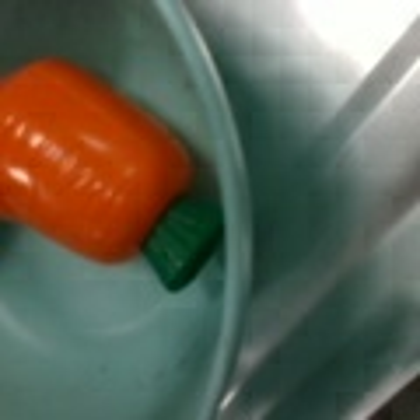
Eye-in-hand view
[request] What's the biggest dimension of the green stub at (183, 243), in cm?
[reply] About 1.8 cm.
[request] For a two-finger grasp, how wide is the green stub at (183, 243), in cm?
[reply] Just about 1.1 cm.
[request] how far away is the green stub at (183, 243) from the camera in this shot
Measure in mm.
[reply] The camera is 105 mm from the green stub at (183, 243).
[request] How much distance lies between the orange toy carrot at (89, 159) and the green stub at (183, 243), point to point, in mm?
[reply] The distance is about 25 mm.
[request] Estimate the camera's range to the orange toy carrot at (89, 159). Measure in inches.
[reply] Approximately 4.1 in.
